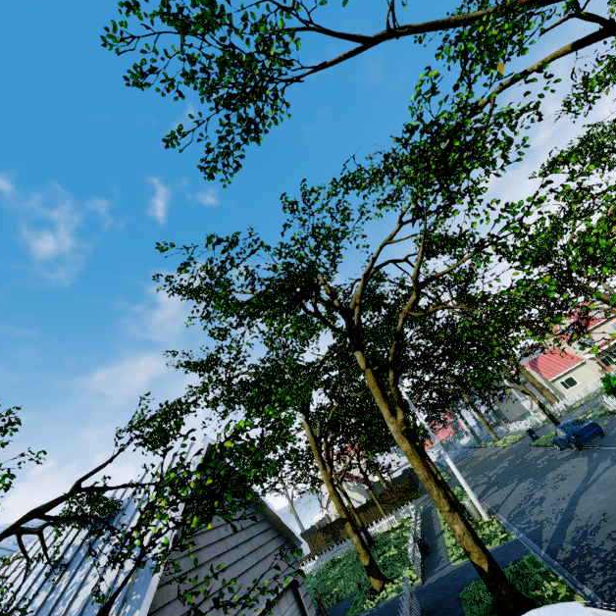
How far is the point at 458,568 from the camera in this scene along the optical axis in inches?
476

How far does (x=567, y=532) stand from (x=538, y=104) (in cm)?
1297

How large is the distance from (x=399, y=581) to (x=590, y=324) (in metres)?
47.4

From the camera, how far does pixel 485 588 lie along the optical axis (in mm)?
9587

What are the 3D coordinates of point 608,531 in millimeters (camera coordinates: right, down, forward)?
(8875, 6583, 9181)

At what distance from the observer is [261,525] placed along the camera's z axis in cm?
830

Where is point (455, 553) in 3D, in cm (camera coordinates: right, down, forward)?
(650, 1080, 1370)

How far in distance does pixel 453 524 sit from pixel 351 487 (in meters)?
38.2

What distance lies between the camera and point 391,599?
492 inches

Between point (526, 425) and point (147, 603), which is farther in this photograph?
point (526, 425)

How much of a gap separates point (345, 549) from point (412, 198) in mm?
33143

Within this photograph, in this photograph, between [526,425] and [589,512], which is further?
[526,425]

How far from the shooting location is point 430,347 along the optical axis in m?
10.8

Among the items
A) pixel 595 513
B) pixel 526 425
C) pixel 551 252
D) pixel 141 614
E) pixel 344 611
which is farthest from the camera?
pixel 526 425

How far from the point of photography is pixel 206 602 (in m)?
5.54

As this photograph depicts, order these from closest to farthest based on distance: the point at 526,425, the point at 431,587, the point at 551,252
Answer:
the point at 431,587 → the point at 551,252 → the point at 526,425

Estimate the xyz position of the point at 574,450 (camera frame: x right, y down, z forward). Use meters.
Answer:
(16.43, 8.80, 19.22)

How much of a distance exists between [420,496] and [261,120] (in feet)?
135

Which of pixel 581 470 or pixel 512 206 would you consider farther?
pixel 581 470

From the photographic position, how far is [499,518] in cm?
1529

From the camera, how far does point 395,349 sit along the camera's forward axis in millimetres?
9482

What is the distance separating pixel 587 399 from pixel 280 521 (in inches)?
1669

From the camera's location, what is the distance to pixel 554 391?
4453 cm
